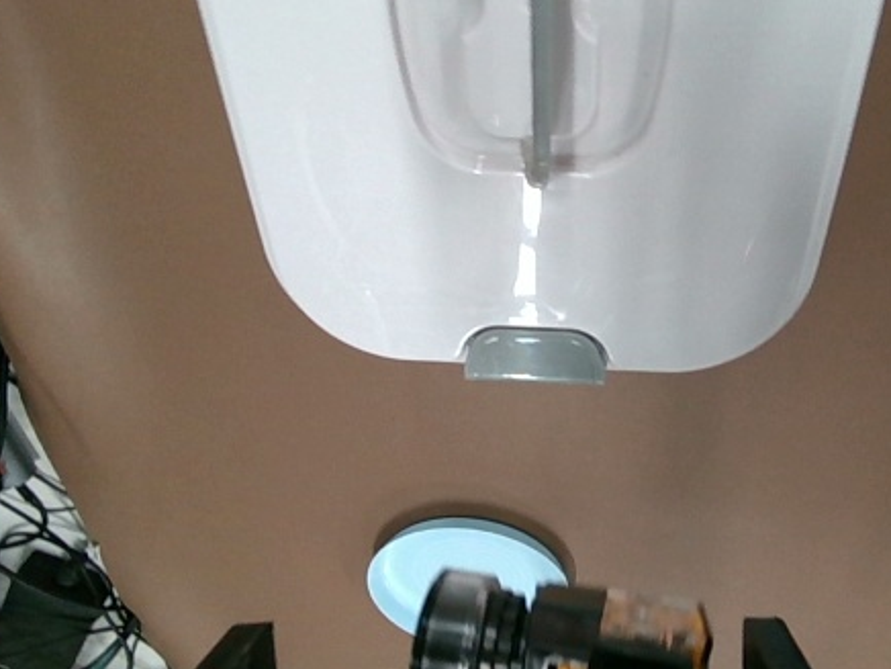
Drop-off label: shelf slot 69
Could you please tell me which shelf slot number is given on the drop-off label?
The drop-off label gives shelf slot 69.
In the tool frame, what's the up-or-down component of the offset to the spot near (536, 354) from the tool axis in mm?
up 33 millimetres
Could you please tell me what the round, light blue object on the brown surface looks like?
It looks like a shallow light blue plate or lid.
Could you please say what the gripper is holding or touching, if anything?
There is a dark bottle-like object with a black ribbed neck between the gripper's fingers, but the photo doesn't clearly show whether they are touching it.
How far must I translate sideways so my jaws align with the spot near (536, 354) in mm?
right 1 millimetre
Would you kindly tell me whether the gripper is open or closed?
The gripper is open, with its two black fingers well apart.
